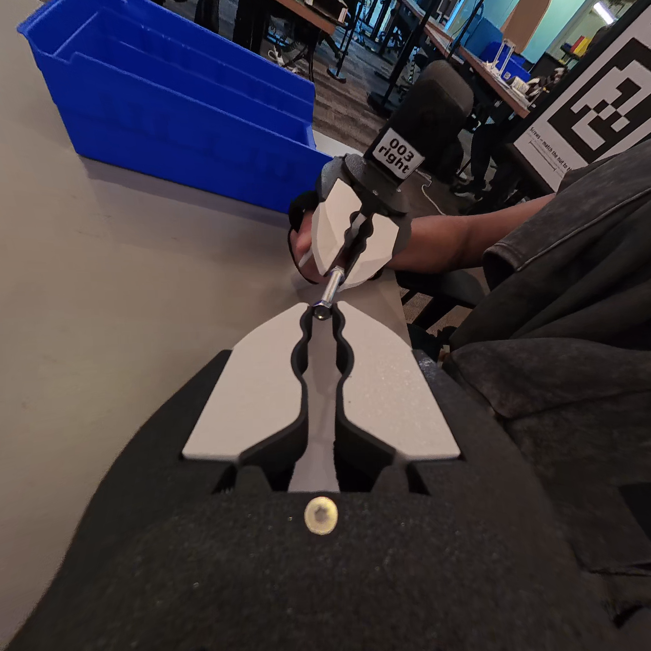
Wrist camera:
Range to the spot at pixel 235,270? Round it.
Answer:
12 in
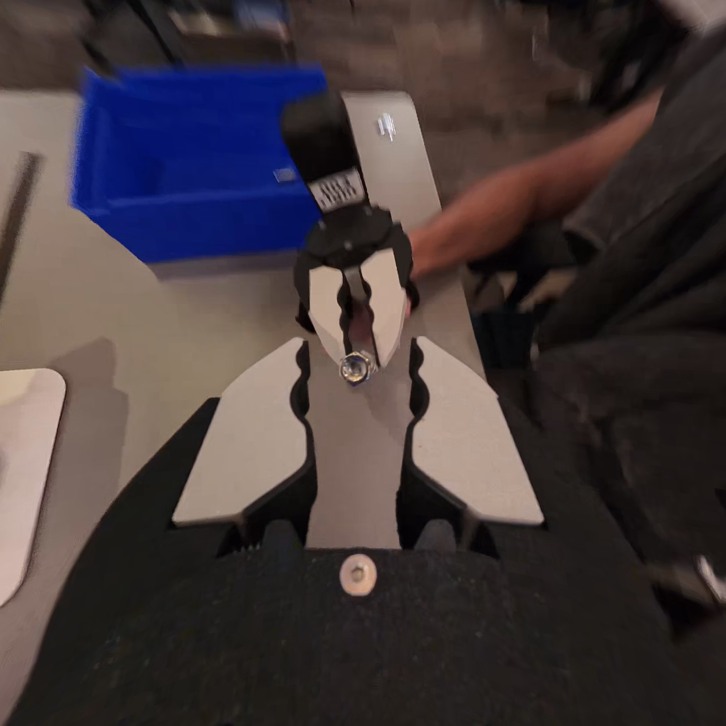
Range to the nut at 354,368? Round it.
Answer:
6 in
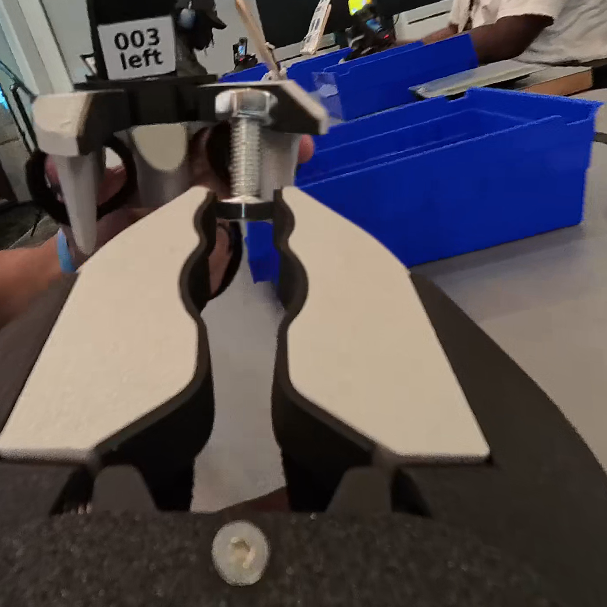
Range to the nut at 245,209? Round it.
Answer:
5 in
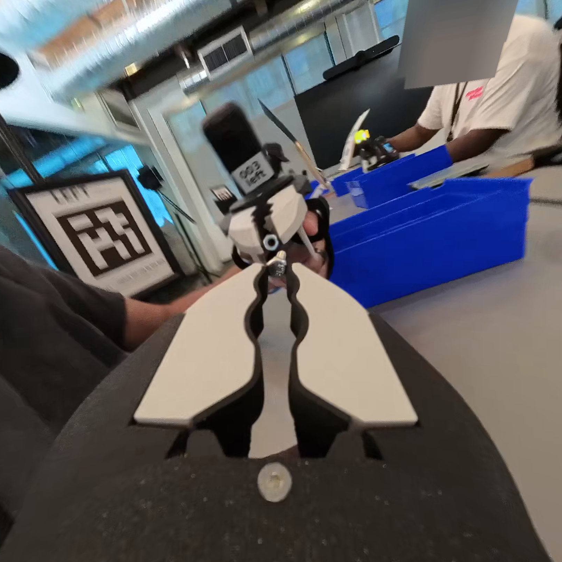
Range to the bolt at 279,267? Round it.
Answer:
6 in
